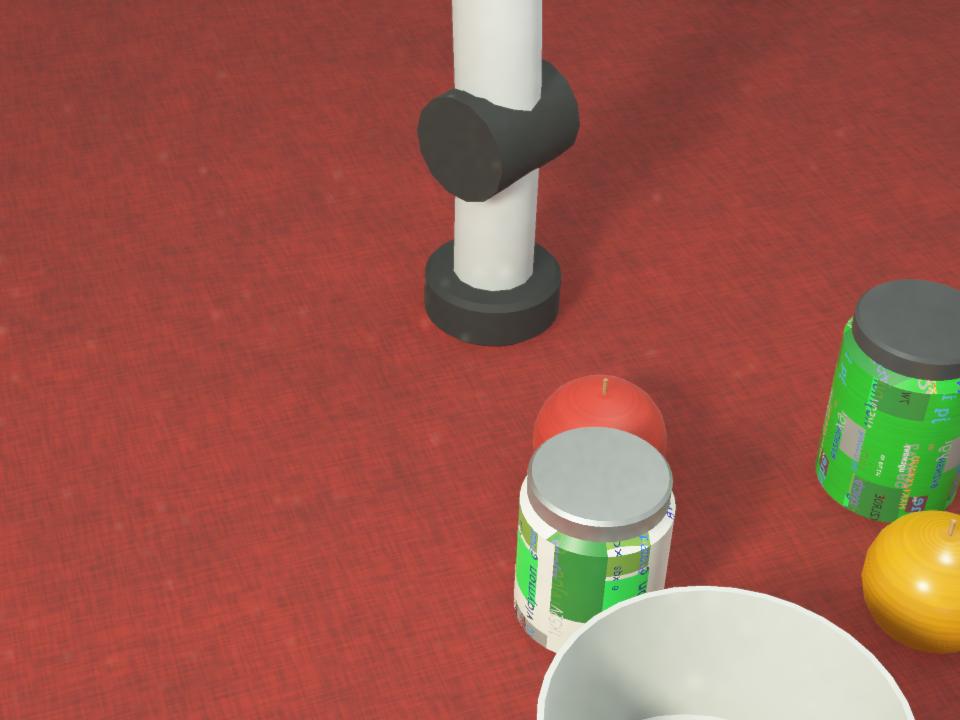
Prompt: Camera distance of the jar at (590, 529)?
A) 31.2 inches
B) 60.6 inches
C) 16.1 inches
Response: A

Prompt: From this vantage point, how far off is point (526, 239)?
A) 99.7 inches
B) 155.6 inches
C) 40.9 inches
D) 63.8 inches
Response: C

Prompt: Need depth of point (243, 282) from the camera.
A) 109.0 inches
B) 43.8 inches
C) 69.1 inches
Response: B

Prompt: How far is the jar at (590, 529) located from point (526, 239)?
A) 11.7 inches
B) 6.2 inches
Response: A

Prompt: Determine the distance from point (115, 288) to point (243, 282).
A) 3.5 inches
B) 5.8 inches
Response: A

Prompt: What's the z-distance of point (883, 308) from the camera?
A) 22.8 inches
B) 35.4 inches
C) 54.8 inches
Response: B

